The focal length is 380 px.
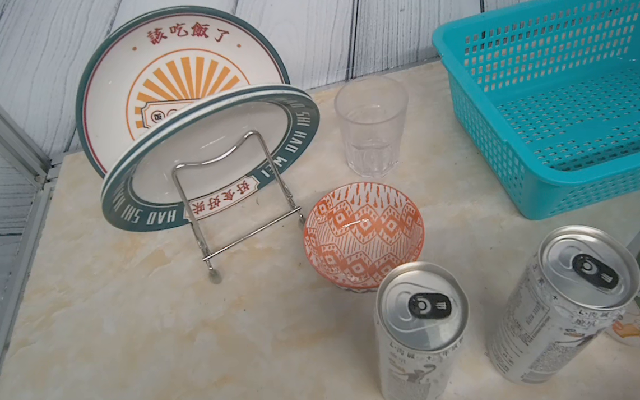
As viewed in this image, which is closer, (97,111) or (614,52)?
(97,111)

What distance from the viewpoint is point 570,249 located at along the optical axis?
223mm

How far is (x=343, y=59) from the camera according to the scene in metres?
0.590

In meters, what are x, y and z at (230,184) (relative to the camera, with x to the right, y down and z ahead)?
(-0.096, -0.015, 0.413)

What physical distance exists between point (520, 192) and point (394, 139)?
0.141 meters

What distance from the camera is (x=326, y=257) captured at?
38.2 cm

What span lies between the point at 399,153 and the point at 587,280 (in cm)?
29.2

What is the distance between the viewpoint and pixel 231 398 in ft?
1.096

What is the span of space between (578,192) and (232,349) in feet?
1.173

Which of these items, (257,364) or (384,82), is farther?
(384,82)

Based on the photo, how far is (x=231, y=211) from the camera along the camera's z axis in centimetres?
45.9

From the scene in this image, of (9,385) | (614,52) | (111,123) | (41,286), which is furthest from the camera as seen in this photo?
(614,52)

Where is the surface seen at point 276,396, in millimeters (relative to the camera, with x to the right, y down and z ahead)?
(-37, 162, 330)

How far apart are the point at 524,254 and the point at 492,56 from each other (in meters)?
0.246

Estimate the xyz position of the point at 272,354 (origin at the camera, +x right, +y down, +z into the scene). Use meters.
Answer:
(-0.044, 0.136, 0.351)

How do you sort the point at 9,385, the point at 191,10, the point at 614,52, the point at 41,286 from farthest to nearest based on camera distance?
1. the point at 614,52
2. the point at 41,286
3. the point at 9,385
4. the point at 191,10

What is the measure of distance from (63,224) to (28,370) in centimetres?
17.0

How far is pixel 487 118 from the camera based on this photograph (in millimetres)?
352

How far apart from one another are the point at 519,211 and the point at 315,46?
35.6 cm

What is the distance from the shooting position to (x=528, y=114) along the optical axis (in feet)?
1.600

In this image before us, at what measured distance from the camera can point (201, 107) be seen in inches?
9.90

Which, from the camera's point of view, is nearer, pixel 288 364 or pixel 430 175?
pixel 288 364

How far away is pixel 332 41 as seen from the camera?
1.856 feet
